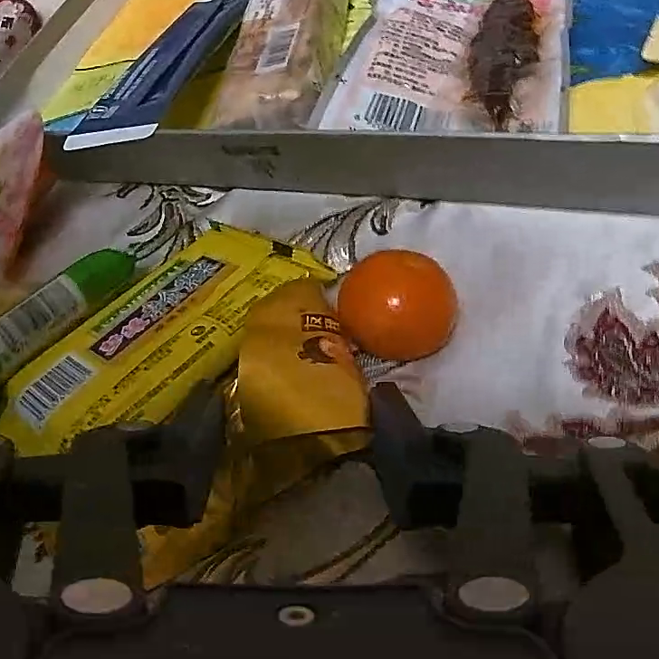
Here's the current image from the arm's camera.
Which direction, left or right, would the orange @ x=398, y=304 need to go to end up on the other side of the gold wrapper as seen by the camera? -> left
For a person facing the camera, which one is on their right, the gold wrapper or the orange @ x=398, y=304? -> the gold wrapper
